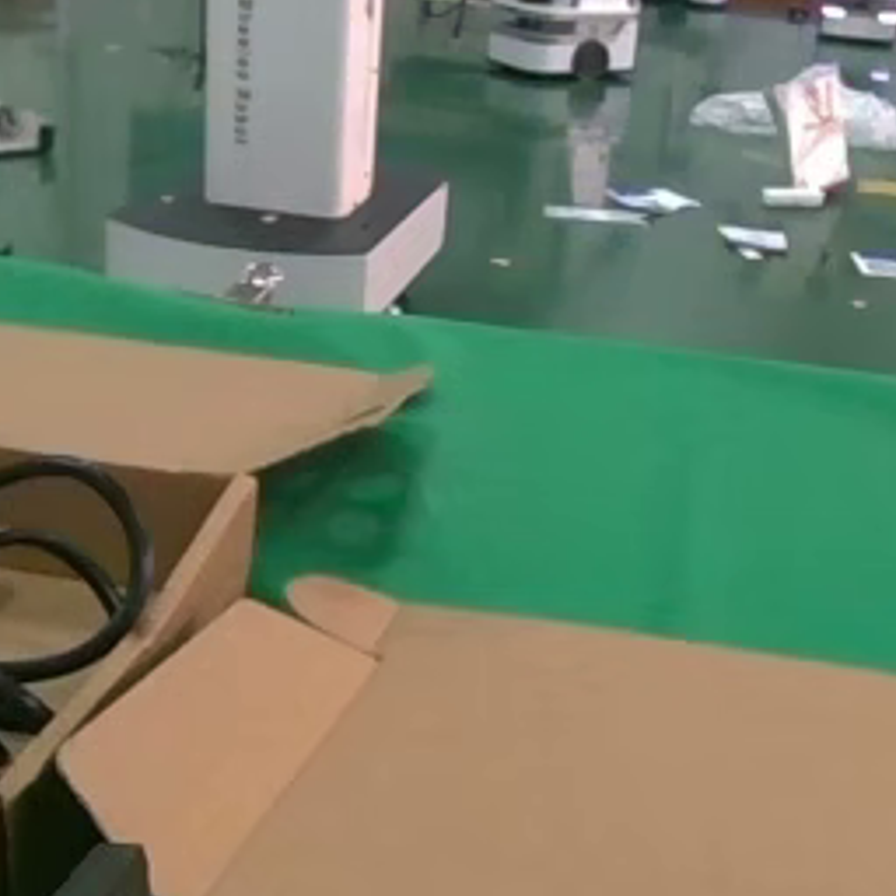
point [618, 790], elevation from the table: 3.1 cm
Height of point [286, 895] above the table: 5.1 cm
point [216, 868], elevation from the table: 5.1 cm
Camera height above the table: 28.8 cm
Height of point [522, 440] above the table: 0.0 cm
